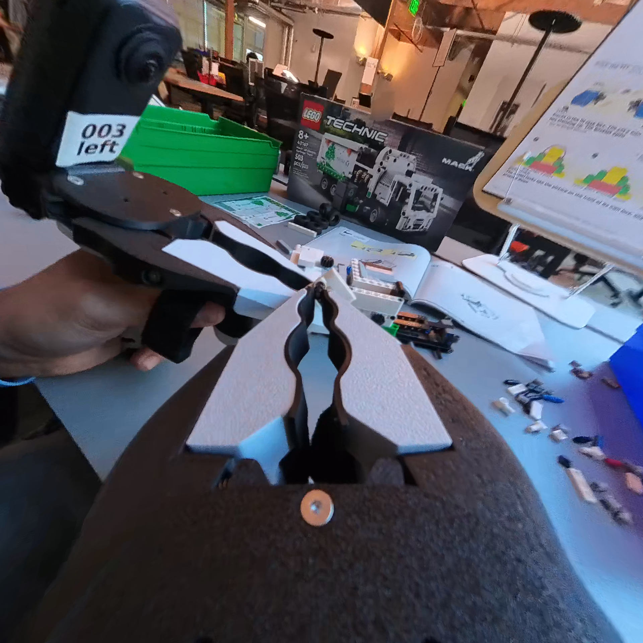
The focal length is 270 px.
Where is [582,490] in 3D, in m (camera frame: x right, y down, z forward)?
(0.203, 0.131, 0.210)

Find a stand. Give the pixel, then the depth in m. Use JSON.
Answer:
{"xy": [574, 156], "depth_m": 0.416}

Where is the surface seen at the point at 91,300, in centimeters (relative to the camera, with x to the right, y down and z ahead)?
(-12.0, -1.1, 14.1)

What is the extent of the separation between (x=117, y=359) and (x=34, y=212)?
0.362ft

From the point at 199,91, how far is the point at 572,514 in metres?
3.596

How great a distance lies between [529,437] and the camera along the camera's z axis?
0.244 metres

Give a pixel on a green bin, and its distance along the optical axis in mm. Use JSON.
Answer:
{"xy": [202, 156], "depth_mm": 458}

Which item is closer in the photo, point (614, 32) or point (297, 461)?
point (297, 461)

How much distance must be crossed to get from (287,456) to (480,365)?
9.72 inches

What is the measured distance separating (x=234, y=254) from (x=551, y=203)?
505 millimetres

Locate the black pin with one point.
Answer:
[318, 286]

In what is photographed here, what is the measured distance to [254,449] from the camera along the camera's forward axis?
0.065 meters

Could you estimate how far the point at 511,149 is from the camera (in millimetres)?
462

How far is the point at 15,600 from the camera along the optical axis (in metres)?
0.198

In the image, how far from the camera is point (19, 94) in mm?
110

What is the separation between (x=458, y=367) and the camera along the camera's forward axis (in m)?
0.298

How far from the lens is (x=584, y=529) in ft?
0.624

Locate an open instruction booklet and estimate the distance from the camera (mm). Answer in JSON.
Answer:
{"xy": [452, 285], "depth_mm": 428}

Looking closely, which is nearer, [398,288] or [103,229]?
[103,229]

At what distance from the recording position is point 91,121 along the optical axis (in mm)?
123

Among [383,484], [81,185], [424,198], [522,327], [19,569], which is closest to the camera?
[383,484]
